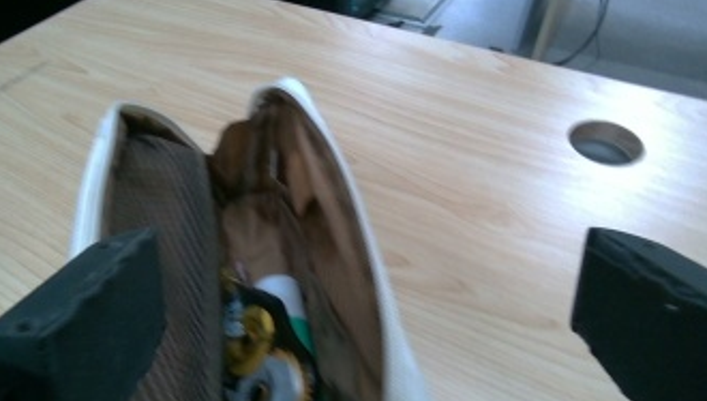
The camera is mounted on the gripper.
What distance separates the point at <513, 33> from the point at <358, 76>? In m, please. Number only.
1.519
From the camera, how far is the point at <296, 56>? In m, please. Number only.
0.430
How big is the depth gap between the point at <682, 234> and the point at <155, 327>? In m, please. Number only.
0.204
